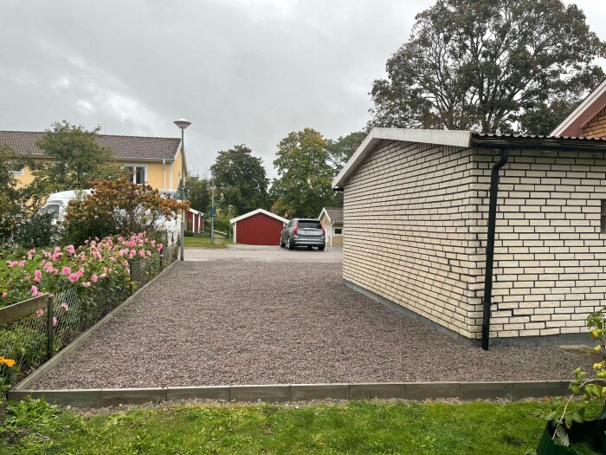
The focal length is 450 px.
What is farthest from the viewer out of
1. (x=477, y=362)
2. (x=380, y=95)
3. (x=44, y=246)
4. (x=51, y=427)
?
(x=380, y=95)

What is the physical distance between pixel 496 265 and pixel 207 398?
3820mm

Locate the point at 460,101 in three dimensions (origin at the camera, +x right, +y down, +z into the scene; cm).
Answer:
(1014, -806, 2875)

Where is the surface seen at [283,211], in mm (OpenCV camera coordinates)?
(-2468, -1974, 56750)

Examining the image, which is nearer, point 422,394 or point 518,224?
point 422,394

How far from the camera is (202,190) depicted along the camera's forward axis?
5269cm

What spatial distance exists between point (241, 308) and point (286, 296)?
1510mm

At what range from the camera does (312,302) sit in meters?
8.80

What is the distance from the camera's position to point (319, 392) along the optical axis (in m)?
4.13

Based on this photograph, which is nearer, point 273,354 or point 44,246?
point 273,354

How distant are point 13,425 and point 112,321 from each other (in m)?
3.64

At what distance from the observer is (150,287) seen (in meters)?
10.3

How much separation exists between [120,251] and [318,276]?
6.17 metres

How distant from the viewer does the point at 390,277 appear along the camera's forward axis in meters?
8.34

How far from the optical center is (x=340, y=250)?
100 ft

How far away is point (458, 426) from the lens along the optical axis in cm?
349

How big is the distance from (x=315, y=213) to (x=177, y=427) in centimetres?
5114

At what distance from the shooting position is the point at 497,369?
478 cm

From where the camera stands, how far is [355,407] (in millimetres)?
3857

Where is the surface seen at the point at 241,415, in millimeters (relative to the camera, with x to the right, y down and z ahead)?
(-498, 1532, 3654)

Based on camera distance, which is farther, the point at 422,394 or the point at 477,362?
the point at 477,362

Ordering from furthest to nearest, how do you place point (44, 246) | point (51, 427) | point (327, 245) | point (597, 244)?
1. point (327, 245)
2. point (44, 246)
3. point (597, 244)
4. point (51, 427)

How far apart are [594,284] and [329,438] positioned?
457cm
